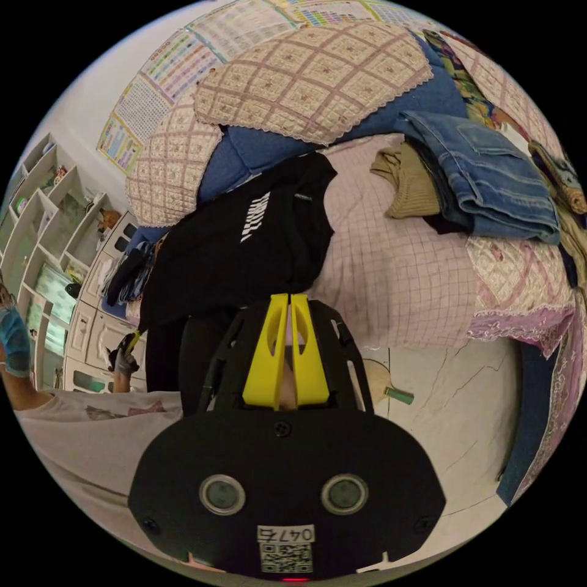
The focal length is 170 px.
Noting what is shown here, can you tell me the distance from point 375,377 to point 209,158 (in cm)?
138.7

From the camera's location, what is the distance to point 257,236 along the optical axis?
464mm

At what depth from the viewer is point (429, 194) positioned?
0.798ft

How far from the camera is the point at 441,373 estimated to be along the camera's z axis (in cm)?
58.8

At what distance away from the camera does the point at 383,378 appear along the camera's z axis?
0.716 m

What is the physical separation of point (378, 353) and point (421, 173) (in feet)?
2.511

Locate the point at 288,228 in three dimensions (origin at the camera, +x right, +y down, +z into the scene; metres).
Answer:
(-0.014, -0.170, 0.404)

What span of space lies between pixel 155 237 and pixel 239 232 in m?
1.157

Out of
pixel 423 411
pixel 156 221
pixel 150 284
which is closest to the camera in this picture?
pixel 423 411

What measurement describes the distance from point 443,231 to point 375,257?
0.160 meters

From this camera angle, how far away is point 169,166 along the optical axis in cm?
66.9

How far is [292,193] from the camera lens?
18.30 inches

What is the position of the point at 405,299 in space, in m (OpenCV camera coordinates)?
(0.201, 0.003, 0.275)

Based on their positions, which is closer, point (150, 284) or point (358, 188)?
point (358, 188)

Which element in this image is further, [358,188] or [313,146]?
[313,146]

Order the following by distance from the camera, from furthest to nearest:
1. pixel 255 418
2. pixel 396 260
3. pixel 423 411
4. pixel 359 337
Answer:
pixel 423 411, pixel 359 337, pixel 396 260, pixel 255 418

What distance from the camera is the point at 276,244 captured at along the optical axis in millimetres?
407

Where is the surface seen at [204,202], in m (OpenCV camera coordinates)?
(-0.539, -0.573, 0.862)

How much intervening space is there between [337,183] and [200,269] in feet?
1.741

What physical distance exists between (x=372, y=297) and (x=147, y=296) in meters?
1.043

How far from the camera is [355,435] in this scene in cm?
4.3

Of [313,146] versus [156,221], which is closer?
[313,146]

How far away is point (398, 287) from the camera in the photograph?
0.277 meters
